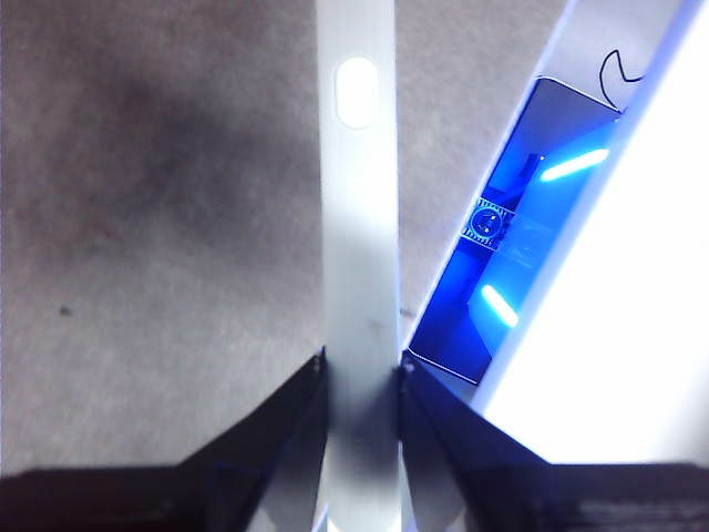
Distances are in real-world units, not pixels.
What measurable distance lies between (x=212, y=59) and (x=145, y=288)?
0.108 metres

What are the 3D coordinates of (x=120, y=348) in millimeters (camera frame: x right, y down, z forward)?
(-114, 39, 238)

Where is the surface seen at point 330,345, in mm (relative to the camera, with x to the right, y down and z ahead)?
(-7, 18, 117)

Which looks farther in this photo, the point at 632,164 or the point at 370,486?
the point at 632,164

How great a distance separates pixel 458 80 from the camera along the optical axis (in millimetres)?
224

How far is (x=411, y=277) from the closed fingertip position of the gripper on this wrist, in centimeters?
10.8

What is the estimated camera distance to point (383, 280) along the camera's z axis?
4.55 inches

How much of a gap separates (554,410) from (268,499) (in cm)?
21.3

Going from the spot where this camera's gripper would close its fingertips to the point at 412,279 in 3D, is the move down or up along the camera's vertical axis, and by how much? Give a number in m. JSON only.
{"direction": "up", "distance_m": 0.021}

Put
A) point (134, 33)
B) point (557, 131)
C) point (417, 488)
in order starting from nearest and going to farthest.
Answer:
point (417, 488) → point (134, 33) → point (557, 131)

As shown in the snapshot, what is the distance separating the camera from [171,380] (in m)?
0.241

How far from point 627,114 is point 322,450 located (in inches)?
8.62

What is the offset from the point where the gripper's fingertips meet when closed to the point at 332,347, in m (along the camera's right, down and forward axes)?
(-0.007, -0.008, -0.015)

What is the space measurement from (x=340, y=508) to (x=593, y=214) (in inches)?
7.43

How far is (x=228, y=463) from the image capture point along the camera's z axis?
0.078m

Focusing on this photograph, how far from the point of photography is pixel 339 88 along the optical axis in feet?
0.374

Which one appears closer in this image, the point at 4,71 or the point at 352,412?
the point at 352,412

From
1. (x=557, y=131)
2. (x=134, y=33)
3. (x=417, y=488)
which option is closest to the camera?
(x=417, y=488)

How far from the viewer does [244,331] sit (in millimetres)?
238

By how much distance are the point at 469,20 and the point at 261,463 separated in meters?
0.207

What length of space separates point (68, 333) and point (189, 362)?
5.8 centimetres

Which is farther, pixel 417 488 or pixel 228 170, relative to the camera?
pixel 228 170

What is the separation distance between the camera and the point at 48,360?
23.9cm

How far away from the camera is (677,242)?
24.6cm

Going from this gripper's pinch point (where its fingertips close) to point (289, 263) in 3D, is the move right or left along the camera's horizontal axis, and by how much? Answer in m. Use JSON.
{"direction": "left", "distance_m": 0.034}

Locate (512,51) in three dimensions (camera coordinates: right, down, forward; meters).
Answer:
(0.066, -0.095, 0.223)

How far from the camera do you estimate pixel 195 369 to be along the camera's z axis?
9.46 inches
